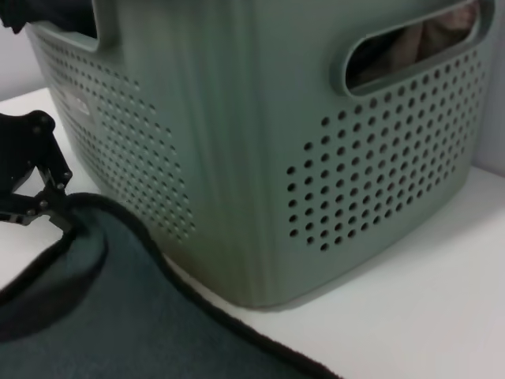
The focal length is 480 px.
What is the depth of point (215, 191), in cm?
25.0
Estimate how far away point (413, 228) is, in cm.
35.3
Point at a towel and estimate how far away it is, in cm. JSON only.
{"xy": [102, 315], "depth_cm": 29.5}
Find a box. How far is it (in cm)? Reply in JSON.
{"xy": [261, 141], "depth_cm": 22.3}
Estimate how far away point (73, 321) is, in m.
0.294
